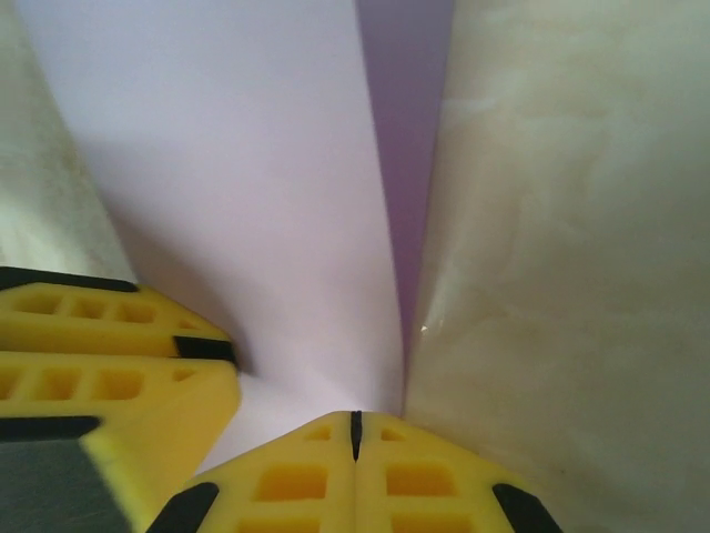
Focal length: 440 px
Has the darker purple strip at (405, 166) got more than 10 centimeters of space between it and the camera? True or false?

false

